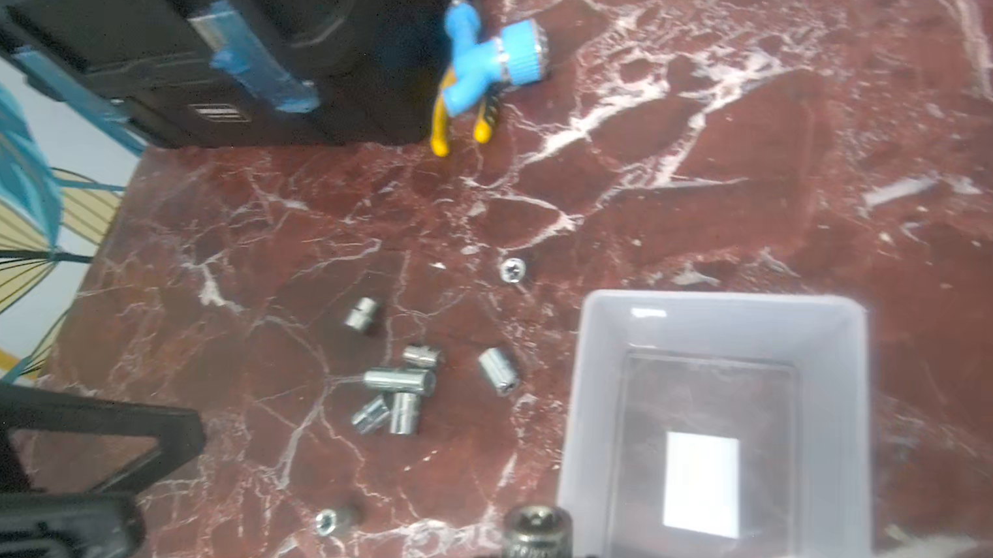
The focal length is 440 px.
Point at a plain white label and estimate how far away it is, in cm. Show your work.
Pixel: (702, 480)
Edges: (664, 483), (738, 487)
Span in the image = sqrt((738 - 664)**2 + (487 - 483)**2) = 74 px
Actual span ~ 3.7 cm
Distance = focal length * actual span / span in the image = 440 * 3.7 / 74 = 22.0 cm
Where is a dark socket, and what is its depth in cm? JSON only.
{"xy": [528, 532], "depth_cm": 8.5}
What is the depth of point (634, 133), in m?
0.309
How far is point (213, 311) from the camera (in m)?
0.409
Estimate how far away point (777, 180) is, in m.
0.265
